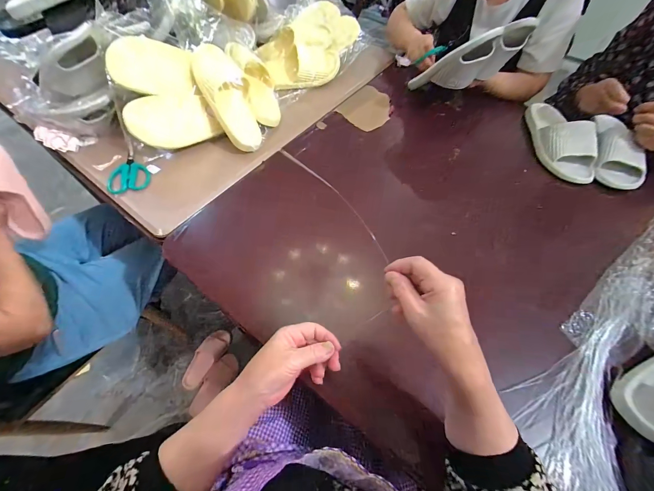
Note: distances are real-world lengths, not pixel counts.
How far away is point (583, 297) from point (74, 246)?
1.251 meters

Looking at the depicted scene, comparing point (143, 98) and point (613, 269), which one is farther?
point (143, 98)

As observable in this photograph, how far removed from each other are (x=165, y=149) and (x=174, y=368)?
0.899 metres

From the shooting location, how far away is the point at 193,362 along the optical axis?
1119 mm

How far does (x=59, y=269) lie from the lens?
742 millimetres

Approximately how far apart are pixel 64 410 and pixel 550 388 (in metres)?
1.507

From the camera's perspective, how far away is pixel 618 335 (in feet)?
1.567

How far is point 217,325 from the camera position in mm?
1230

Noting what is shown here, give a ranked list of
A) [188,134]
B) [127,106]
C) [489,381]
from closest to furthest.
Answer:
[489,381]
[127,106]
[188,134]

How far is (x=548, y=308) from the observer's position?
51.8 cm

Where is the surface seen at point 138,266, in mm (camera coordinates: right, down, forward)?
(-541, 61, 799)

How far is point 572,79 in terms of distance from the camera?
0.903m

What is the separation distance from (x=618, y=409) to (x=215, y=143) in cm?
92.3

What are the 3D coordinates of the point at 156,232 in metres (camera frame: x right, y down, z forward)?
(-0.356, -0.027, 0.582)

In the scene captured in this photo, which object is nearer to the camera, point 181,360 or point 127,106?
point 127,106

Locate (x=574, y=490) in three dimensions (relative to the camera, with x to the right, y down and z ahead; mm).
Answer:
(329, 326, 371)

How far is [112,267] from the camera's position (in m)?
0.778

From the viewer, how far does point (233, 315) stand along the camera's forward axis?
1.259 metres

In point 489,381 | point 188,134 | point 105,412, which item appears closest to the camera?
point 489,381

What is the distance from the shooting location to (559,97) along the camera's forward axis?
2.981 feet

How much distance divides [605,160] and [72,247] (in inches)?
56.57

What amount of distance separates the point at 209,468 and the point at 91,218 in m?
0.896
